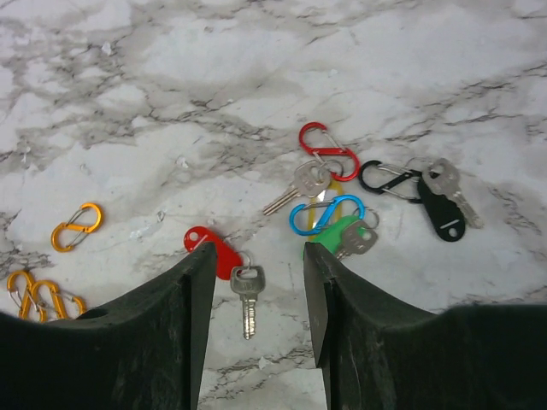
Q1. After trading the spots of the red-tagged key at 228,258 and the green-tagged key at 329,238, which way would the red-tagged key at 228,258 have moved in the picture, right or left?
A1. right

Q2. In a frame centered on the red-tagged key at 228,258 with image x pointing right, is the x coordinate of the green-tagged key at 329,238 negative or positive?
A2. positive

